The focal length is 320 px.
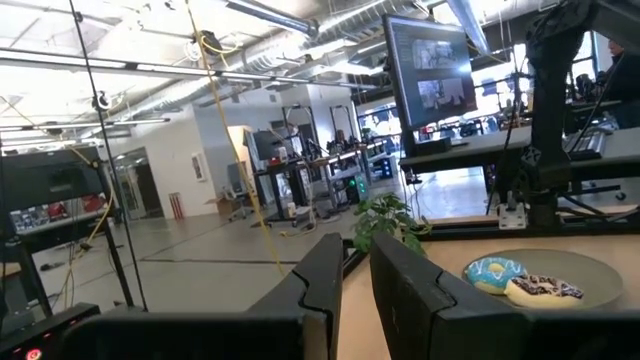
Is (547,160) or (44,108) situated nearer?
(547,160)

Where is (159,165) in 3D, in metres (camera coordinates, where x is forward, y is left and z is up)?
(5.944, 3.008, 0.326)

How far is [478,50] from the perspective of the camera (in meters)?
4.455

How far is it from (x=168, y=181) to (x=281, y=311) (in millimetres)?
6576

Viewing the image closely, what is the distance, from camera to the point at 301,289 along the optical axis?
0.066 m

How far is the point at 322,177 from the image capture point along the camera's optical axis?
4.861 metres

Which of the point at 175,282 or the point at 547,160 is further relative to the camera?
the point at 175,282

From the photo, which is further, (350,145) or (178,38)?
(350,145)

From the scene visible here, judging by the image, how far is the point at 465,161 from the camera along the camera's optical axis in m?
1.112

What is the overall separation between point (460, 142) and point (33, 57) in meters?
4.641

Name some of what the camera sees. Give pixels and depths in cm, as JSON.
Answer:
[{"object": "gray plate", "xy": [590, 275], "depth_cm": 45.7}]

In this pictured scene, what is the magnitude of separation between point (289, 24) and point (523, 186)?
12.899 feet

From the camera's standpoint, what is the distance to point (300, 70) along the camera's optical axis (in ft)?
18.048

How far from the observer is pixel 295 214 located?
464.4 centimetres

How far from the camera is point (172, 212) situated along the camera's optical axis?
6.046 meters

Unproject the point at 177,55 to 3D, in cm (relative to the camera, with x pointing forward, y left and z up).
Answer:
(459.3, 207.3, 182.4)

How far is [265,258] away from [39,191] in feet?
6.424

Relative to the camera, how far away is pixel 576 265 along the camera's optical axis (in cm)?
48.6
